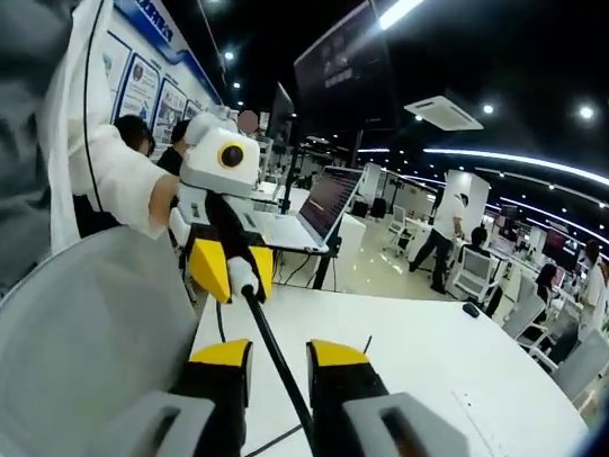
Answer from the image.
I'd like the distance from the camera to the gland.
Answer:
around 157 mm
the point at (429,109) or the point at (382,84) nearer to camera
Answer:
the point at (382,84)
